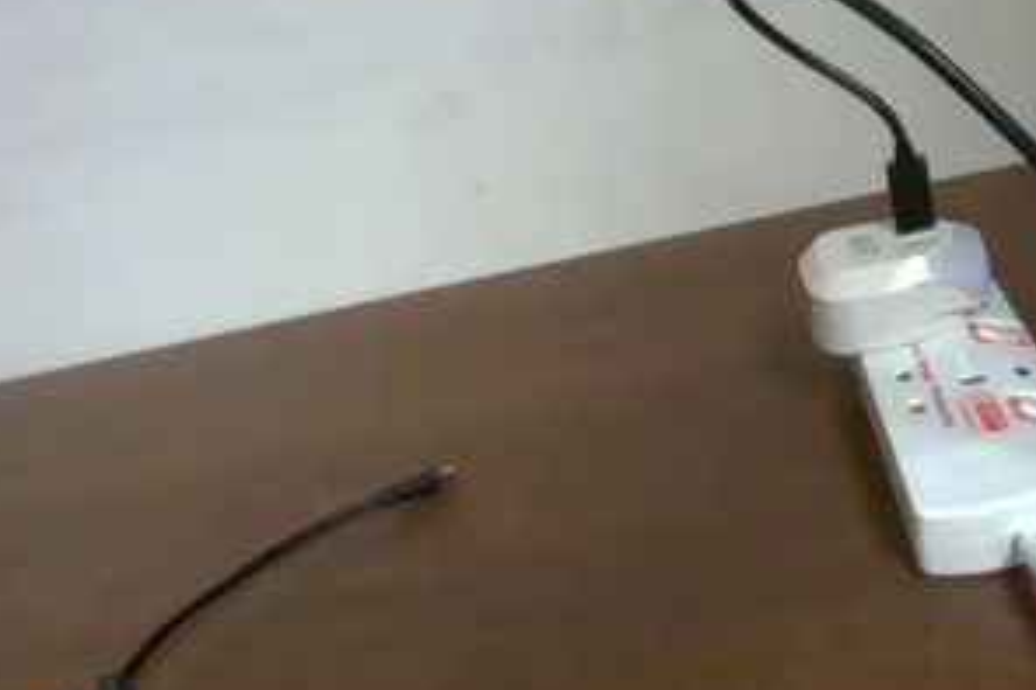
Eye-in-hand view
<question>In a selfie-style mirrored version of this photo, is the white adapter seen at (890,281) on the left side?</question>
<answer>Yes</answer>
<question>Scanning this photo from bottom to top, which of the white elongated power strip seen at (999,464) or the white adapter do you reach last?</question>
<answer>The white adapter</answer>
